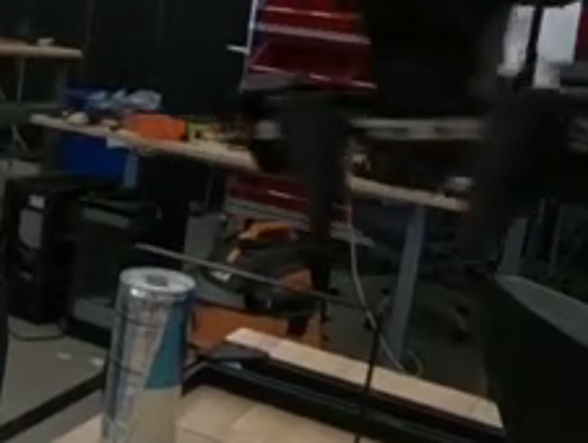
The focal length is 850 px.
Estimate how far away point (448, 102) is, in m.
0.389
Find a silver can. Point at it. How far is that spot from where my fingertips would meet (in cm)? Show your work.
Where the fingertips would meet: pixel (268, 322), depth ≈ 11.0 cm
Silver can: pixel (144, 368), depth ≈ 57.1 cm
Ahead = object depth - fingertip depth = 57.1 - 11.0 = 46.1 cm
Right of the fingertips ≈ -4.1 cm
Down from the fingertips ≈ 11.2 cm
Distance = sqrt(ahead^2 + right^2 + down^2) = sqrt(46.1^2 + (-4.1)^2 + 11.2^2) = 47.6 cm
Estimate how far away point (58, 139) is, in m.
3.569
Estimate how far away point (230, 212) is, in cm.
351.4
